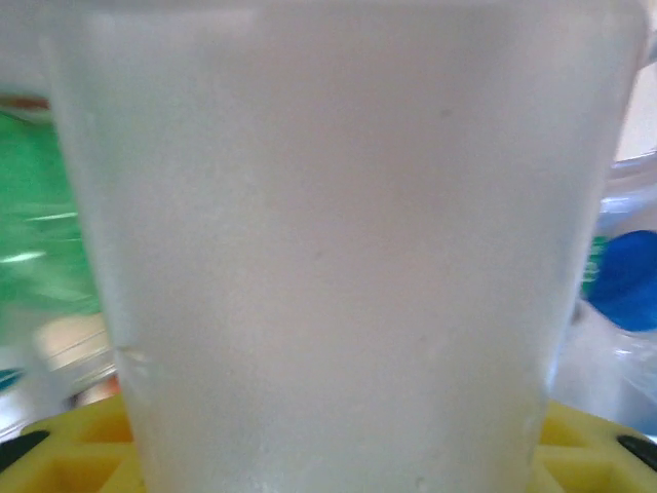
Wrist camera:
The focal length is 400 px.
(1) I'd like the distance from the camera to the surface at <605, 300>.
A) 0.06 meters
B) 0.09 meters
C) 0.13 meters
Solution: C
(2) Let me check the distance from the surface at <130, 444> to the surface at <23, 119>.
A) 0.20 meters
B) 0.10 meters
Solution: B
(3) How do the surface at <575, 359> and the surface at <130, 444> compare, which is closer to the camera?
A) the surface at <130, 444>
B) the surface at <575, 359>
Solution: A
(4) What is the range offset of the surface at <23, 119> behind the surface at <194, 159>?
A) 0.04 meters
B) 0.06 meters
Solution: B
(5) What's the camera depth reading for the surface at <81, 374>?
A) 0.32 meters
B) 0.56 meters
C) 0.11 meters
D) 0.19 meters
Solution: D
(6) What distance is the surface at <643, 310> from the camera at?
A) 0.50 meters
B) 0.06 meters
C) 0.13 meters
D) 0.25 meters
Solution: C
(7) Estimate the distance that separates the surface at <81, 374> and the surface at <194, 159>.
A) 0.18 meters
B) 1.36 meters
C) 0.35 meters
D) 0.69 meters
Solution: A
